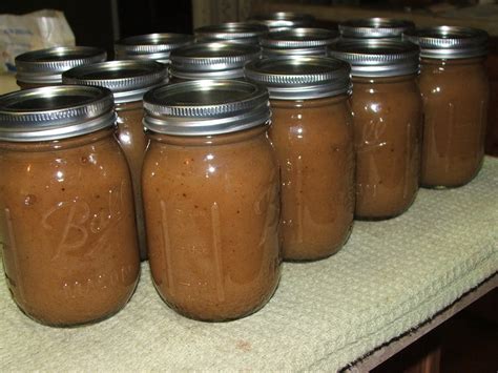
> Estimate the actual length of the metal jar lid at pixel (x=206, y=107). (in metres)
0.070 metres.
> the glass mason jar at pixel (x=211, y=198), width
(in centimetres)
7.7 centimetres.
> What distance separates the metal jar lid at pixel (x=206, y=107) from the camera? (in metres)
0.574 metres.
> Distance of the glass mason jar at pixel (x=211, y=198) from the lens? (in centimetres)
58.2 centimetres.
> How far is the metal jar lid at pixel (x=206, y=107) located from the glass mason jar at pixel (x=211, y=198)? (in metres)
0.052 metres.
